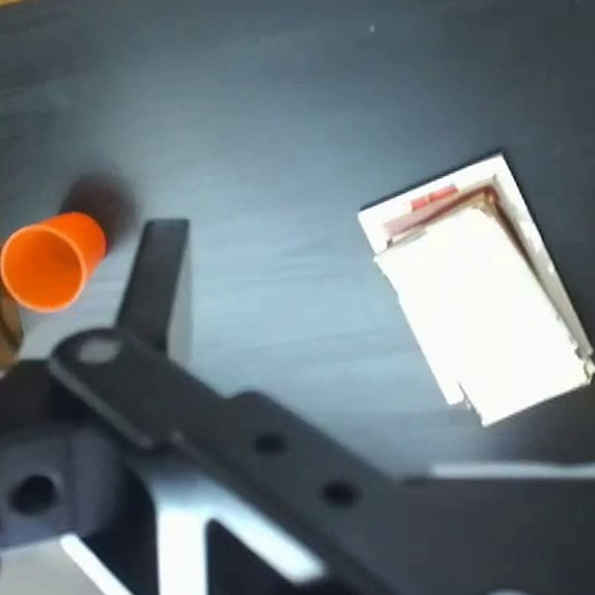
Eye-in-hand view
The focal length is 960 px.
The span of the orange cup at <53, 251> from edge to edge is 9.4cm.
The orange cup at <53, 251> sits 88.4cm from the camera.
